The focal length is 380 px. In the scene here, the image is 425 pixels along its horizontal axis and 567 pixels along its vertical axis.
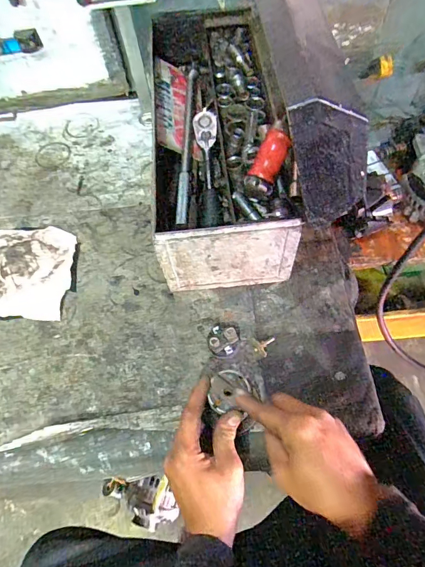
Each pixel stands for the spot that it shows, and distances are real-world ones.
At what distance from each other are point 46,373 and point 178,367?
192 mm

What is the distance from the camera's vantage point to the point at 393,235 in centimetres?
68.8

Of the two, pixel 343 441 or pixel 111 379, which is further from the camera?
pixel 111 379

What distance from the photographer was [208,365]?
0.53 m

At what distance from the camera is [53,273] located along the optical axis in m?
0.61

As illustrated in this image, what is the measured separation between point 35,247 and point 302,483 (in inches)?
21.18

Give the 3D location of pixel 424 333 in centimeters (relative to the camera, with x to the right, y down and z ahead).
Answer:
(61.3, 14.5, 108.5)

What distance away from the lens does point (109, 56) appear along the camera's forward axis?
0.74m

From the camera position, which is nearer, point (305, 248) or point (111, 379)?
point (111, 379)

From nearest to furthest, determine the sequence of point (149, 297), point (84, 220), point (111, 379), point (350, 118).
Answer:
point (350, 118), point (111, 379), point (149, 297), point (84, 220)

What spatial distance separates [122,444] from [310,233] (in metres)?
0.42

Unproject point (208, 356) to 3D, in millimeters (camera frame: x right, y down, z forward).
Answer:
(-5, 103, 531)

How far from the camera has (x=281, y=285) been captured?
58.1cm

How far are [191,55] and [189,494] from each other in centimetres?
70.9

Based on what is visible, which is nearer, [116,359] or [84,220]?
[116,359]

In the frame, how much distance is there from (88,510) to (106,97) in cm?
100.0

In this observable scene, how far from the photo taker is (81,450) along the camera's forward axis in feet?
1.61

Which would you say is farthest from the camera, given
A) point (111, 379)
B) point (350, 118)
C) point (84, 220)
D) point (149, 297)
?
point (84, 220)

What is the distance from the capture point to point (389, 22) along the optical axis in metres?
0.78

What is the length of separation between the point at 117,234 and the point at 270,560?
0.51 metres

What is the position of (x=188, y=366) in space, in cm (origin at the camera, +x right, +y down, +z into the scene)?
(-3.4, 11.7, 52.9)

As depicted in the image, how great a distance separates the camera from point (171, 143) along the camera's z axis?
59.5 centimetres

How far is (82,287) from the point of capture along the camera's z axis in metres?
0.60
